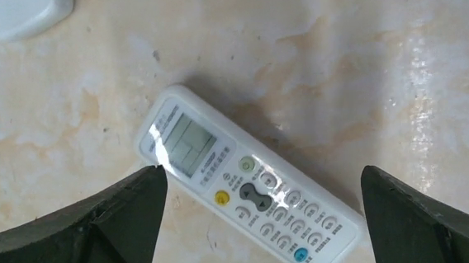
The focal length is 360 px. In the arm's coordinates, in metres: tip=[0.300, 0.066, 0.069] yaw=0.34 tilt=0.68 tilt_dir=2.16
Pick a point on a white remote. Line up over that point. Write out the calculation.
White remote: pixel (234, 175)
Where the gripper would land: (282, 139)
Offset right in the picture: about -0.021 m
Offset up in the picture: about -0.015 m
Picture right, in the arm's axes = (cos(yaw), sin(yaw)) = (cos(0.34), sin(0.34)) = (0.943, 0.333)
Picture up, in the arm's axes = (-sin(yaw), cos(yaw)) = (-0.333, 0.943)
Move = offset right * picture right + offset up * picture up = -0.021 * (0.943, 0.333) + (-0.015) * (-0.333, 0.943) = (-0.015, -0.021) m
New position = tip + move = (0.300, 0.066) + (-0.015, -0.021) = (0.285, 0.045) m
Distance to move = sqrt((-0.015)^2 + (-0.021)^2) = 0.026 m
Lined up to begin with (within 0.02 m)? 0.026 >= 0.02, so no
